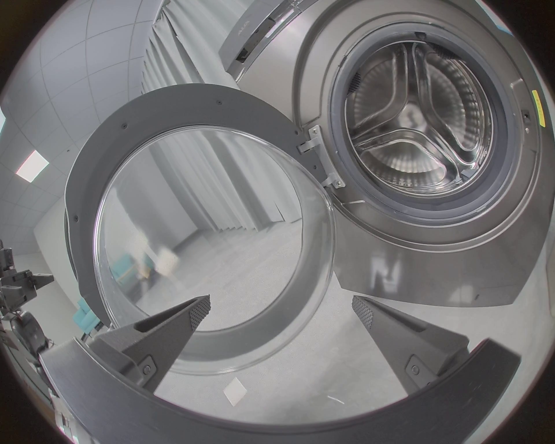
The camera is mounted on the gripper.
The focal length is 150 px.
range to point (375,251) = 30.8 cm
camera depth of point (251,120) = 19.9 cm
point (340,272) or point (337,193) in front = point (337,193)
